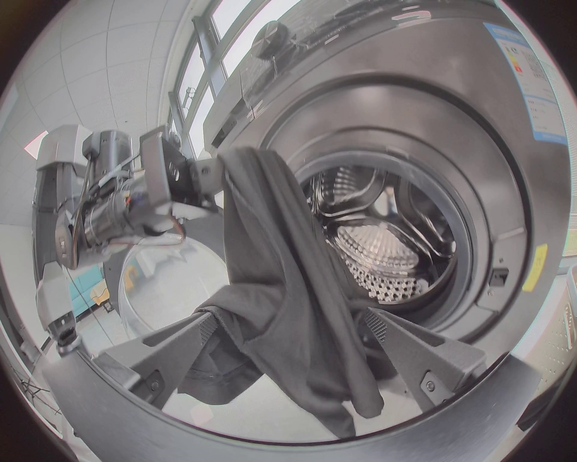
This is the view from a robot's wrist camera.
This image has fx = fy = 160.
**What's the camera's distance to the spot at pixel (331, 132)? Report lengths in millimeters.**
That's 158mm.

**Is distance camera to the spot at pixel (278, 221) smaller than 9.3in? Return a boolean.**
True

